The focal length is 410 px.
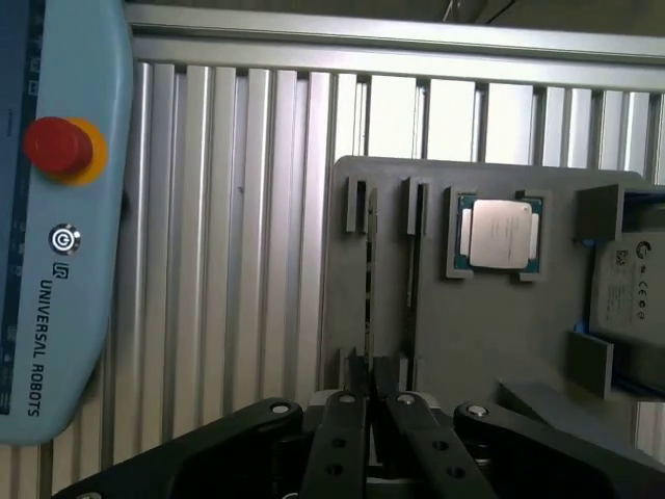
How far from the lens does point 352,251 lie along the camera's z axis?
0.27 meters

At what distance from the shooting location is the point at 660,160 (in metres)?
0.28

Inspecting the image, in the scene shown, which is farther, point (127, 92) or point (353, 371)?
point (127, 92)

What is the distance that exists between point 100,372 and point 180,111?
182 mm

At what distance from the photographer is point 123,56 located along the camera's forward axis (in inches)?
8.97

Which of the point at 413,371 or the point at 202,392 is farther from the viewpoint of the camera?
the point at 202,392

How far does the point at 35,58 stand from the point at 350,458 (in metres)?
0.27

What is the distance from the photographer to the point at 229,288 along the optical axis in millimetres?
274

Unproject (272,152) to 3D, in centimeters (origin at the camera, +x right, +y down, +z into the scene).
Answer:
(-3.9, -6.8, 27.2)

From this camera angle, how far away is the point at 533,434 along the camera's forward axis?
9.1cm

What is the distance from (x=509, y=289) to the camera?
0.876 feet

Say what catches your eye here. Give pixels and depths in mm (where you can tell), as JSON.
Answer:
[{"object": "ram", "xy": [370, 274]}, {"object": "processor chip", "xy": [502, 234], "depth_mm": 252}, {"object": "grey holder plate", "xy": [488, 334], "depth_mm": 268}, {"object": "red stop button", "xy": [57, 146], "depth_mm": 207}]

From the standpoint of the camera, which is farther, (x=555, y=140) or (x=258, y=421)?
(x=555, y=140)

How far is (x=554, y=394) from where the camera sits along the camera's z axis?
0.825 ft

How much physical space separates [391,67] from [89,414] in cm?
30.7

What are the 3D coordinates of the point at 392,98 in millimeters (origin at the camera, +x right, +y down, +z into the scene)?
(40, -104, 272)

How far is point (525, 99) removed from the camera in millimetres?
274

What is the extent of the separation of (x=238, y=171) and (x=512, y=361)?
0.730ft
